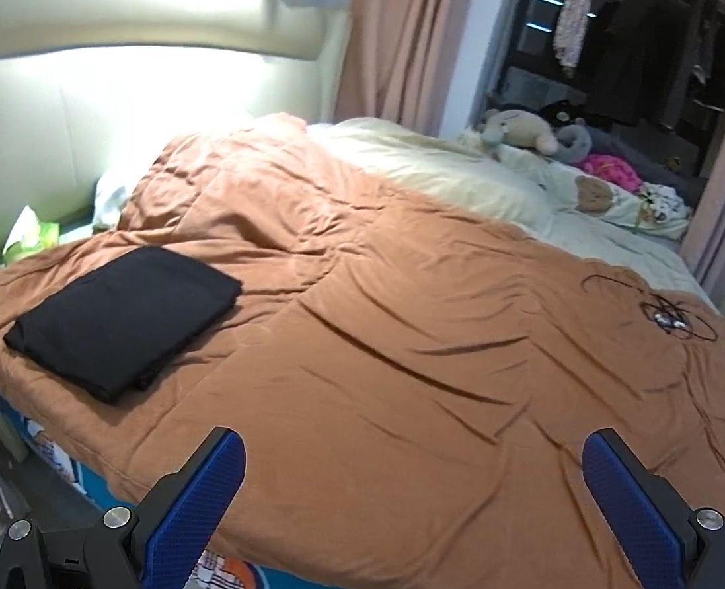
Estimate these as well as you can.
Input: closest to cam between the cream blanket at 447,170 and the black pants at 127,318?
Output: That would be the black pants.
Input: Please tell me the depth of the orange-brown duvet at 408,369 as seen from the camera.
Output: I'd estimate 50.5 centimetres.
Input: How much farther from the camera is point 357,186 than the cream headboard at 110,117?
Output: Around 32.2 centimetres, I think.
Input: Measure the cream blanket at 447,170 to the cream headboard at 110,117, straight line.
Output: 94.6 centimetres or so.
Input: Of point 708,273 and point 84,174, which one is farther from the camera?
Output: Point 708,273 sits farther back.
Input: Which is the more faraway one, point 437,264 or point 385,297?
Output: My answer is point 437,264.
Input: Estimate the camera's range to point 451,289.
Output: The depth is 70.4 centimetres.
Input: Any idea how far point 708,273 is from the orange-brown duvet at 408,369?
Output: My estimate is 165.2 centimetres.
